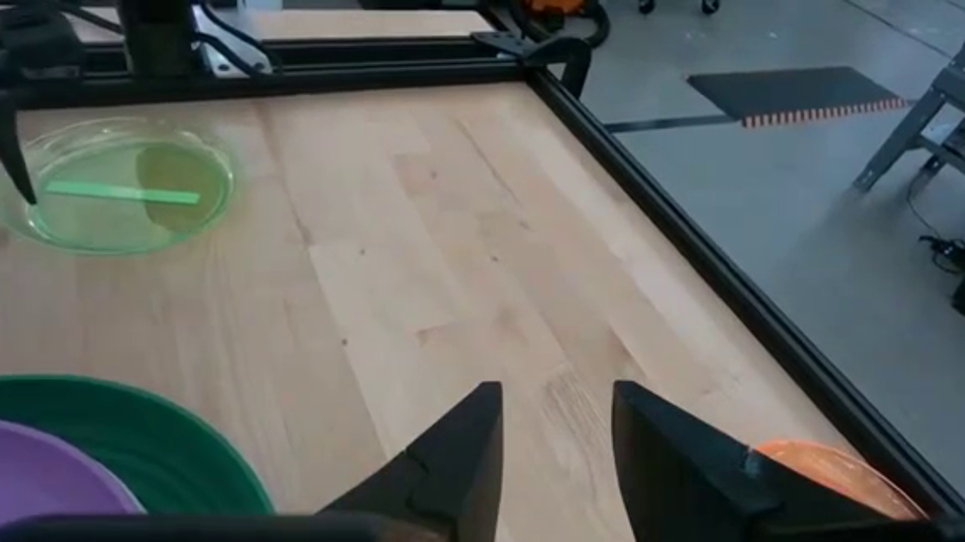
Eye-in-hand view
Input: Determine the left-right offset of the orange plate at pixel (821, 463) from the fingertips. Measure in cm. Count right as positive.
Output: 19.4
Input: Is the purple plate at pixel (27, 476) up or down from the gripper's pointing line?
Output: down
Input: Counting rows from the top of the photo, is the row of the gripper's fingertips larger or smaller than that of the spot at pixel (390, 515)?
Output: Smaller.
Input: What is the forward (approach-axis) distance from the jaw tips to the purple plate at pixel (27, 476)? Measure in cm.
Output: 6.2
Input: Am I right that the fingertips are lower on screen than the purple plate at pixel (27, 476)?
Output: No.
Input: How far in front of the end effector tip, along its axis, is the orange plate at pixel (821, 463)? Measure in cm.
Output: 19.4
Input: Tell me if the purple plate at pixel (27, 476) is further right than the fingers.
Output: No.
